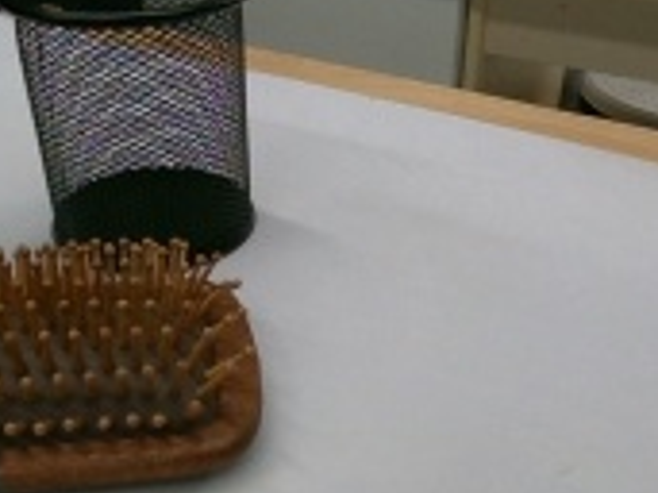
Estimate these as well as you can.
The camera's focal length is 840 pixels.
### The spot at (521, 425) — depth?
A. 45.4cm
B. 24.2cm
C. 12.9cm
B

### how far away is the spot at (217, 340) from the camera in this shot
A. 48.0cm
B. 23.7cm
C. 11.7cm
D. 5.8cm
B

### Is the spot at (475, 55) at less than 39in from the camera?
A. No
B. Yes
A

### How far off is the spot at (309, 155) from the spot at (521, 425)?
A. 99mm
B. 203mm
B

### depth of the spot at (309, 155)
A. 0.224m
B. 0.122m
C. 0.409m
C

